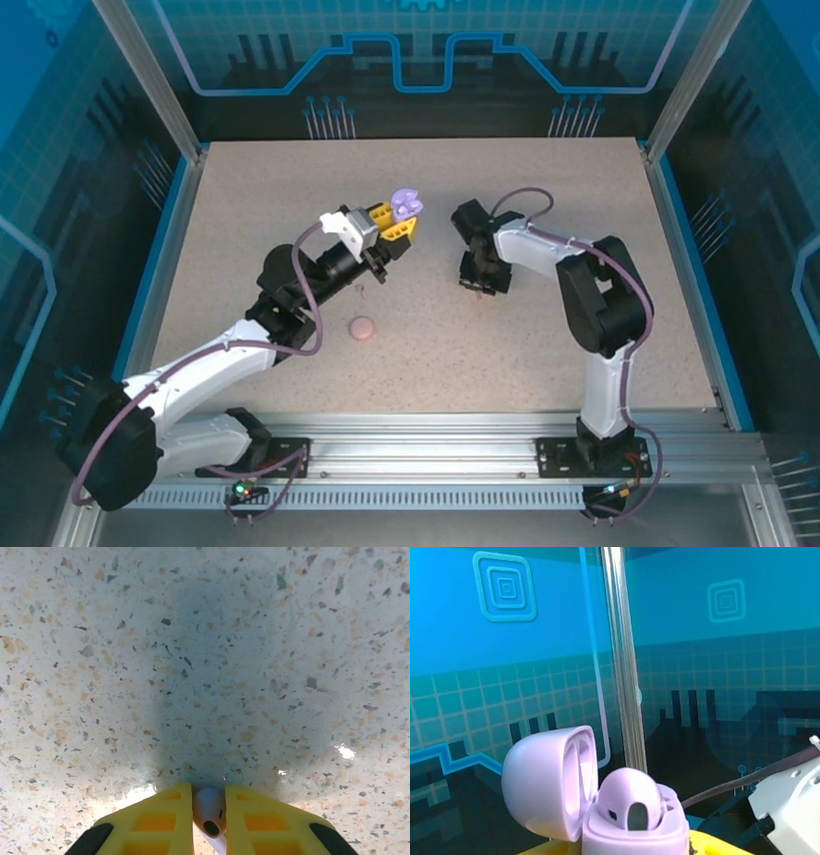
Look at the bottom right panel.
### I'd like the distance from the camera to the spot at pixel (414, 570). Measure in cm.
54.5 centimeters from the camera.

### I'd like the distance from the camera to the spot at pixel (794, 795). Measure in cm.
20.4 centimeters from the camera.

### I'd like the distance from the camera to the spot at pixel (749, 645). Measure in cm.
68.7 centimeters from the camera.

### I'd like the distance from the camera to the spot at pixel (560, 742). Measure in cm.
6.9 centimeters from the camera.

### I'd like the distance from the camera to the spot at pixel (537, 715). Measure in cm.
70.4 centimeters from the camera.

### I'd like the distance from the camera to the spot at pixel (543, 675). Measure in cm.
71.6 centimeters from the camera.

